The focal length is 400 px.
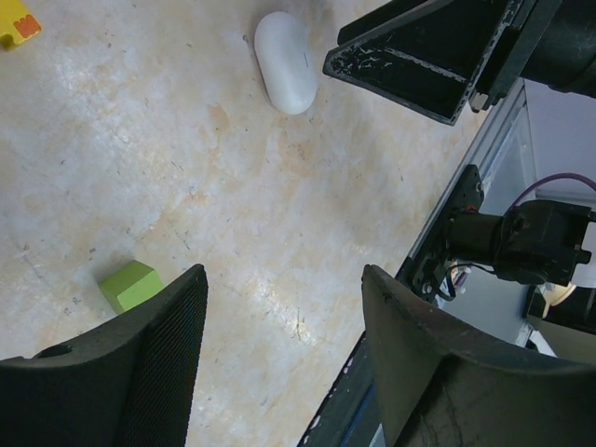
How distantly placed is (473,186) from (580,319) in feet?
13.78

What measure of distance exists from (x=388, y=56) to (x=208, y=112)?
0.12 metres

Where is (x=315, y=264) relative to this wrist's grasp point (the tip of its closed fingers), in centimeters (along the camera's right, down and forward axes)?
(2.0, 1.6, 20.8)

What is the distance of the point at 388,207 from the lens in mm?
428

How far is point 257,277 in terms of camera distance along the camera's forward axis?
0.31 meters

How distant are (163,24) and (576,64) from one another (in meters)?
0.23

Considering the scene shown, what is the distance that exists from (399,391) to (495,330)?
74.4 centimetres

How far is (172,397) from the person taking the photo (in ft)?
0.33

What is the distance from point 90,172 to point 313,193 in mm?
179

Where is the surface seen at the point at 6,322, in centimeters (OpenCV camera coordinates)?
(-14.4, 4.9, 19.3)

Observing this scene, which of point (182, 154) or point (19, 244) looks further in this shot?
point (182, 154)

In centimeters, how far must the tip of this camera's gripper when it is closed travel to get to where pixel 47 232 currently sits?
13.4

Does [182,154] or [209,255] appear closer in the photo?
[182,154]

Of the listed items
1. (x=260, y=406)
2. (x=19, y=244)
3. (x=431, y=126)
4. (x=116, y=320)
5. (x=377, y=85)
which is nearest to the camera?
(x=116, y=320)

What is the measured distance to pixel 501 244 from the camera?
0.45 meters

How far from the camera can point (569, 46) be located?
0.21 m

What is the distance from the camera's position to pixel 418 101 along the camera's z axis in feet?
0.74

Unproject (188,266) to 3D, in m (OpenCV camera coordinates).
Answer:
(-0.072, 0.028, 0.263)

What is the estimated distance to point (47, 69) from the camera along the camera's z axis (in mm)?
189

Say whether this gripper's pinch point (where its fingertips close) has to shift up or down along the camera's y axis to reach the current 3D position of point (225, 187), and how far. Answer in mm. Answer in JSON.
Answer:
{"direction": "up", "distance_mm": 44}

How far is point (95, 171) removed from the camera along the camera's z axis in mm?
212

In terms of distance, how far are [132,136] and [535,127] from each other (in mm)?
701

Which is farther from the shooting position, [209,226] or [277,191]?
[277,191]

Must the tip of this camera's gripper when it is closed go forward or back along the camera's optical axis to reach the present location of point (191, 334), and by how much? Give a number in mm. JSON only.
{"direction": "back", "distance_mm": 31}

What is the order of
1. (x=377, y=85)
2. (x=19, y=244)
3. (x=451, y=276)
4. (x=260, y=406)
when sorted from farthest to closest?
(x=451, y=276), (x=260, y=406), (x=377, y=85), (x=19, y=244)

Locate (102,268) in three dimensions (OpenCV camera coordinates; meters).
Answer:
(-0.110, 0.025, 0.223)

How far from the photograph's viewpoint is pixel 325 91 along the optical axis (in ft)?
1.09
